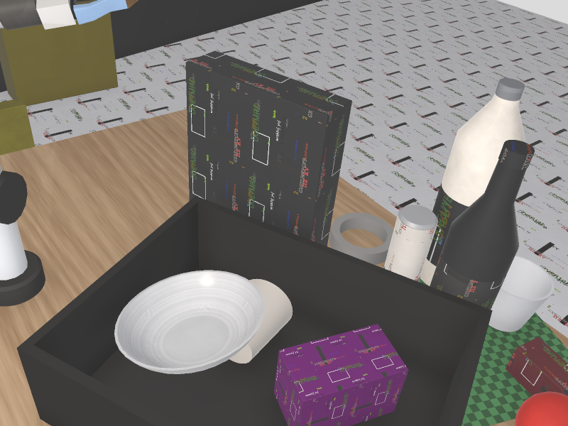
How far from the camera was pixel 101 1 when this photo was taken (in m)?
0.903

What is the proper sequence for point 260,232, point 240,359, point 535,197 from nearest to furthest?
point 240,359 < point 260,232 < point 535,197

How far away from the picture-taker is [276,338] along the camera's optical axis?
27.79 inches

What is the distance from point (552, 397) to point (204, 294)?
1.332ft

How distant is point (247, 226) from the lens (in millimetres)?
710

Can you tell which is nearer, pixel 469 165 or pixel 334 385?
pixel 334 385

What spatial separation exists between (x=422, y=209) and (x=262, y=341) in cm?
27.9

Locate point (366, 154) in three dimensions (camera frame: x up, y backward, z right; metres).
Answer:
(0.285, -2.653, 0.403)

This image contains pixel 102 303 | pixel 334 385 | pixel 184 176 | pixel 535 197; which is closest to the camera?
pixel 334 385

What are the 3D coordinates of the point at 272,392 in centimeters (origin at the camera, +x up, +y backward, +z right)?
(-21.1, -64.1, -1.3)

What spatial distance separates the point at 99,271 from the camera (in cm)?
78.0

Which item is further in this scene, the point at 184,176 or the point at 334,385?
the point at 184,176

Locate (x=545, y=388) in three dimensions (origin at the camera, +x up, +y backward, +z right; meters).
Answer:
(-0.209, -0.649, 0.312)

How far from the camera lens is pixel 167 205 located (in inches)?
36.05

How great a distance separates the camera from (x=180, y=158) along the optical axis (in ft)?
3.396

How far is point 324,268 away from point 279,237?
0.226 ft

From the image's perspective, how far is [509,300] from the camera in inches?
27.85

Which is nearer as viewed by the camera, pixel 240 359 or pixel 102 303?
pixel 102 303

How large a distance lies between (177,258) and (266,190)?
15.2 cm

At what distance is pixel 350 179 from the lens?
246.4cm

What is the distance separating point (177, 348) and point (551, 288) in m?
0.486

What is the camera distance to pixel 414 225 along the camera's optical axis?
0.708m

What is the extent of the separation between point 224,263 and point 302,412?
10.74 inches
